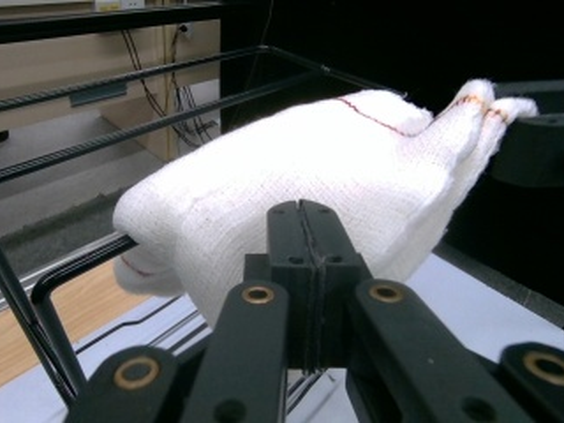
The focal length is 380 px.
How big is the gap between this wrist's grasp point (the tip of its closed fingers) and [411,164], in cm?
4.2

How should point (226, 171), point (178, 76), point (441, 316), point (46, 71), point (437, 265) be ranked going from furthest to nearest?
point (178, 76)
point (46, 71)
point (437, 265)
point (441, 316)
point (226, 171)

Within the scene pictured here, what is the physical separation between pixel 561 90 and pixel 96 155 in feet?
5.878

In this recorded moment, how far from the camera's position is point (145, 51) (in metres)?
1.368

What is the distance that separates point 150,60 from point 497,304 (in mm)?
1372

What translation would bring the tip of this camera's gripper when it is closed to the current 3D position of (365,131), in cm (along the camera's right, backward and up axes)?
(2.4, -0.8, 3.3)

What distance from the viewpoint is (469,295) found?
475mm

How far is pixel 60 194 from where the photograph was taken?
1.429 meters

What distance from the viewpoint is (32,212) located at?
1334 millimetres

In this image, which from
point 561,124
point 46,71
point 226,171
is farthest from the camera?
point 46,71

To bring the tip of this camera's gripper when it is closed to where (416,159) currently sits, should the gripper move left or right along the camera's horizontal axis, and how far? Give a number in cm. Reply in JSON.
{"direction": "right", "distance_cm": 3.8}

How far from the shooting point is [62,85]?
1.217 meters

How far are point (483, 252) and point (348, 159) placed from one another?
1270 millimetres

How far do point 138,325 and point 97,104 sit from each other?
1.210m

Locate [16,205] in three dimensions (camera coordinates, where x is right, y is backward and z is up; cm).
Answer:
(-98.1, -134.7, 2.3)

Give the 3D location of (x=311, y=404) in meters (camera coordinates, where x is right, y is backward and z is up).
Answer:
(0.025, -0.341, -0.172)

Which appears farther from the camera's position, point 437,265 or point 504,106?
point 437,265

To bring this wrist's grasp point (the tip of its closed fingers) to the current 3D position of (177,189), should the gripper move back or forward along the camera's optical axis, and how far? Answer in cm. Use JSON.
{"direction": "back", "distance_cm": 1.8}

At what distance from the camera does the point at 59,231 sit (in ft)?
4.223

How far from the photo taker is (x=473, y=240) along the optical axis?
1.229m

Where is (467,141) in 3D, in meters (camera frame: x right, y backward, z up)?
(0.061, -0.130, 0.023)

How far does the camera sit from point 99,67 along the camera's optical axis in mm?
1281

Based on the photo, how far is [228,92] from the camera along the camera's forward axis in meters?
1.351

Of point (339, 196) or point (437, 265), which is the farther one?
point (437, 265)

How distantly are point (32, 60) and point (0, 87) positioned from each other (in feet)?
0.402

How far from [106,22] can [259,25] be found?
0.520 metres

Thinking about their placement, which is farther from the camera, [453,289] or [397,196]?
[453,289]
